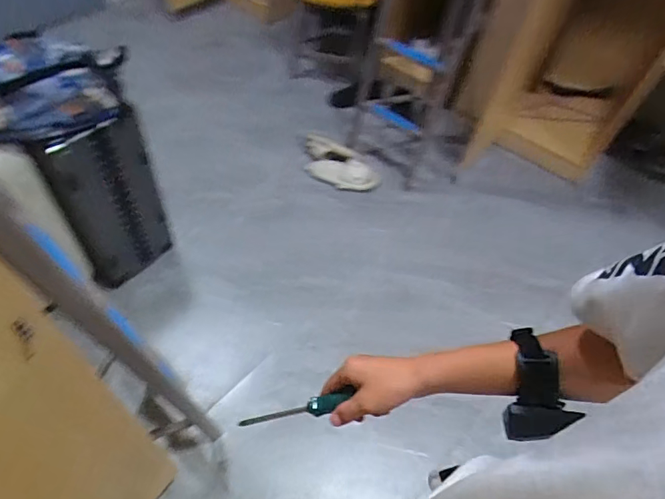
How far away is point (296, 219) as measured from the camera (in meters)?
1.696

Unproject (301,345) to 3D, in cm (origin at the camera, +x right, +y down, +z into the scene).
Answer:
(-9.9, 30.1, 141.6)

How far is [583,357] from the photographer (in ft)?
1.460

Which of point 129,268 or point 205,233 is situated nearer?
point 129,268

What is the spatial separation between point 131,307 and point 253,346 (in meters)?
0.409

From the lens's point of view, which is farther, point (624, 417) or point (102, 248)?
point (102, 248)

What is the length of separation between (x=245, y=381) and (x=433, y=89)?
1265 mm

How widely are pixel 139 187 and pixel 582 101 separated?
197.1 cm

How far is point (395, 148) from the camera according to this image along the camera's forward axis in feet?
5.969

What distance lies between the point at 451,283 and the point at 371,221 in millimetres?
365

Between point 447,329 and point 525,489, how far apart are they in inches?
50.81

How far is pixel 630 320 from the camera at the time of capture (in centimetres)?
36.0

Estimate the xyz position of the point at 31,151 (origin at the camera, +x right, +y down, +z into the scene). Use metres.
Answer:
(-0.727, -0.237, 1.041)

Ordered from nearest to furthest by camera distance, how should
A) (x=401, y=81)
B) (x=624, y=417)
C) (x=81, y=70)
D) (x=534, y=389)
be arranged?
1. (x=624, y=417)
2. (x=534, y=389)
3. (x=81, y=70)
4. (x=401, y=81)

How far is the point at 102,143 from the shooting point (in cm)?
110.6

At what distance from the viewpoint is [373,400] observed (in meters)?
0.493

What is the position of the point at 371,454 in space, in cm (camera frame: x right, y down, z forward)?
(10.5, 56.3, 125.8)

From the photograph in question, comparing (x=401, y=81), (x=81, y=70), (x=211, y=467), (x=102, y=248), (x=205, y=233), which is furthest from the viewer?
(x=401, y=81)

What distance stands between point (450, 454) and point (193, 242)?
1.041 m

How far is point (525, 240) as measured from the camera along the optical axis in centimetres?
179.0

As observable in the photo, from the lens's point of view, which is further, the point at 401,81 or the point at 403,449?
the point at 401,81

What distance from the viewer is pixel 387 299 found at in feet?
5.041

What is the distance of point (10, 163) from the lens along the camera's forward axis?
1.043m
